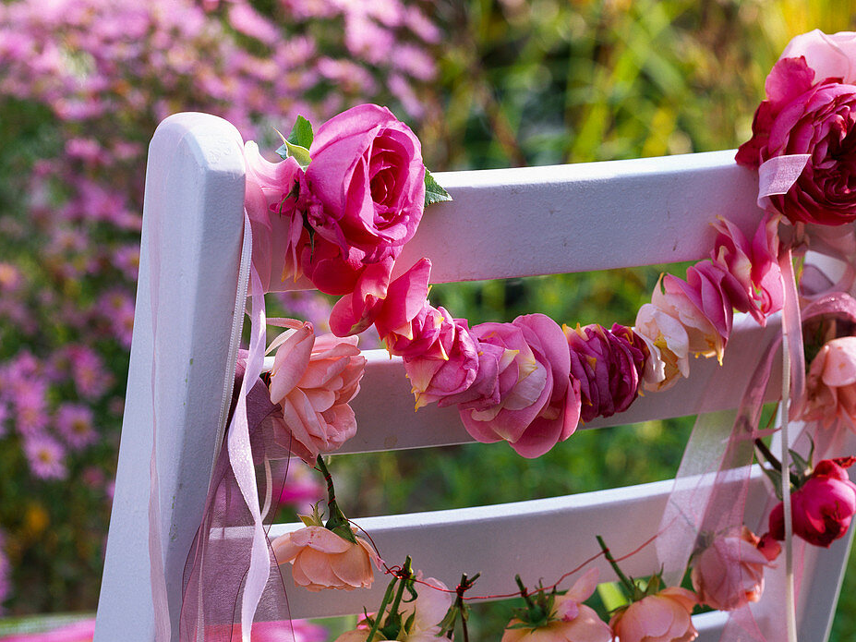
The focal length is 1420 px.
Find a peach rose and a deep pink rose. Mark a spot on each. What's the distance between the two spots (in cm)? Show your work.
Peach rose: pixel (315, 387), depth ≈ 62.6 cm
Deep pink rose: pixel (828, 140), depth ≈ 67.6 cm
Difference across the image ≈ 26.8 cm
Depth difference = 67.6 - 62.6 = 5.0 cm
Straight-line distance = √(difference across the image² + depth difference²) = √(26.8² + 5.0²) = 27.3 cm
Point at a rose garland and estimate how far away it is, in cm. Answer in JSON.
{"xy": [568, 379], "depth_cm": 66.2}
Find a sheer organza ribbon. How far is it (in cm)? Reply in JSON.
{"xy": [759, 623], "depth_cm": 81.6}
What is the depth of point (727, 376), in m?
0.740
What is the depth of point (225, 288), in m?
0.592
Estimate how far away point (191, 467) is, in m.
0.617
